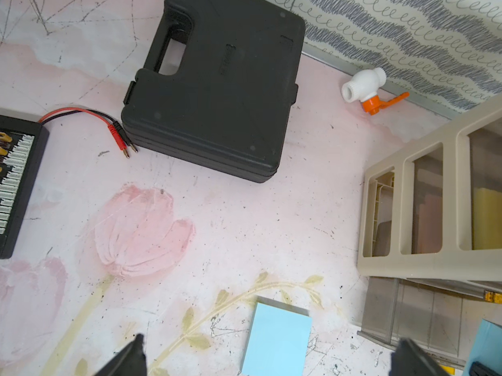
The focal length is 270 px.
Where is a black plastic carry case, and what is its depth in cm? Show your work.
Pixel: (219, 76)
Edge pixels: (148, 51), (290, 107)
Span in the image = √((290 − 148)² + (107 − 51)²) = 153 px
Physical span ≈ 18.8 cm
Distance from the camera = focal length × physical span ÷ span in the image = 270 × 18.8 ÷ 153 = 33.2 cm
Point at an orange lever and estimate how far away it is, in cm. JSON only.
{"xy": [372, 105], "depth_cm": 45.0}
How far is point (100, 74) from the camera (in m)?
0.357
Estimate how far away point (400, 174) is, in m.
0.349
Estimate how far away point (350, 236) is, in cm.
41.1
